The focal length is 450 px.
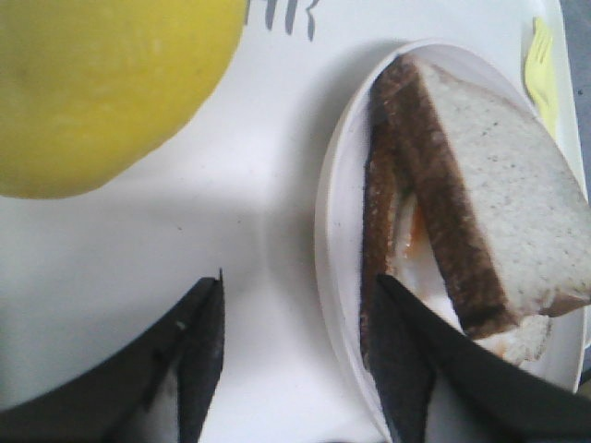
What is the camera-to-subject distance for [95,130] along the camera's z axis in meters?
0.095

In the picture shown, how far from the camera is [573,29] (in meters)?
0.407

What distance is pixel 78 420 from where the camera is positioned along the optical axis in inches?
2.40

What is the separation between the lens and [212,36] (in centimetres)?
10.0

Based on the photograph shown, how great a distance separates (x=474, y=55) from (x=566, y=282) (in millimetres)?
120

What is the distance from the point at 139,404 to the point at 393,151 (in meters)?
0.141

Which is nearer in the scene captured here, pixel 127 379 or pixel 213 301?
pixel 127 379

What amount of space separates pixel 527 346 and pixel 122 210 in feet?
0.689

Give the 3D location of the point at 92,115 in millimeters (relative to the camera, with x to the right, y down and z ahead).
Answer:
(-41, -17, 93)

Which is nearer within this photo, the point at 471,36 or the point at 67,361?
the point at 67,361

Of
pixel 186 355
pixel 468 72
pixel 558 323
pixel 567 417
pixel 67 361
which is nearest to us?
pixel 567 417

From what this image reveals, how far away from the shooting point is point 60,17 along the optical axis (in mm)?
82

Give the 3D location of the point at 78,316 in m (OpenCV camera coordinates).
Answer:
(-0.064, 0.034, 0.134)

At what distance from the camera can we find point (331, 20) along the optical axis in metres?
0.211

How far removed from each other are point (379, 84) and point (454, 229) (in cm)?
6.7

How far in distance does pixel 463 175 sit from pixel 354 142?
0.050 metres

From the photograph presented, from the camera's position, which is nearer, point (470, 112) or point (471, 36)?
point (470, 112)

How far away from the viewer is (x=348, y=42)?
0.712 feet

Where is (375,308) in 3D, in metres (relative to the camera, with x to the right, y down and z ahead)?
(0.020, 0.027, 0.113)

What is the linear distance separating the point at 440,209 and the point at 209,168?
0.085 metres

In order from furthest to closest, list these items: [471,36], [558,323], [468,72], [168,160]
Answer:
[471,36]
[558,323]
[468,72]
[168,160]

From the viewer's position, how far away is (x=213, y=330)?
109 mm

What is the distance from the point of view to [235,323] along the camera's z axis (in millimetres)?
165
